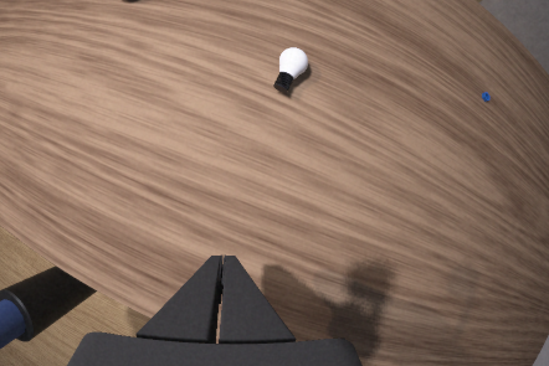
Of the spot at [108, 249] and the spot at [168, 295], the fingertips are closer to the spot at [168, 295].
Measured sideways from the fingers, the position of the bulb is 6.2 cm to the right.
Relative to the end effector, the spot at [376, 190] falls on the right.
